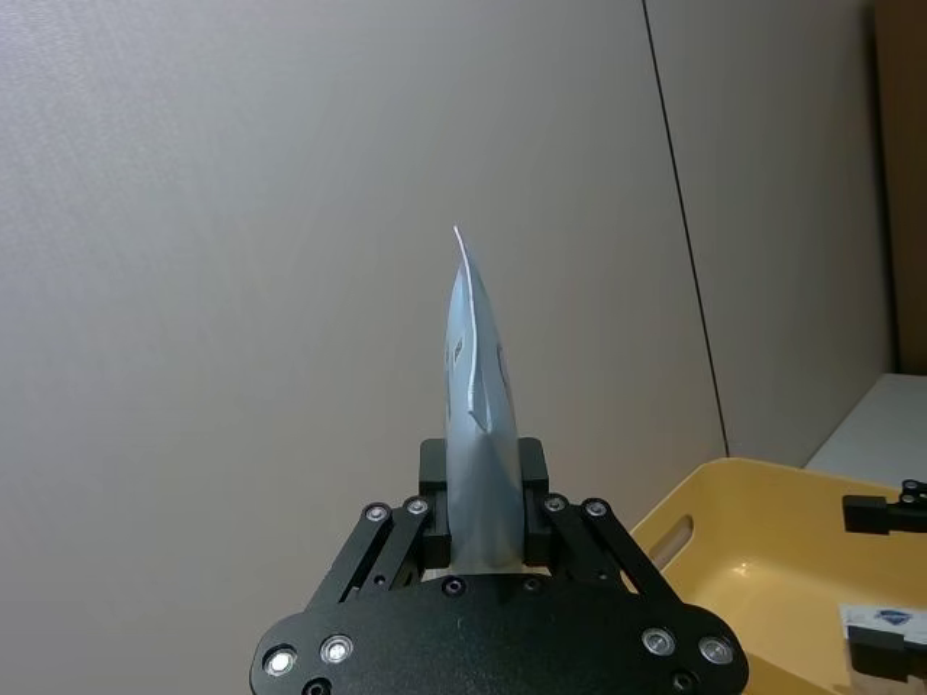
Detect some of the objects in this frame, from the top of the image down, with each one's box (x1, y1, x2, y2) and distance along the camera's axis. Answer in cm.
brown cardboard box: [875, 0, 927, 375]; 68.5 cm
yellow plastic basket: [633, 459, 927, 695]; 55.7 cm

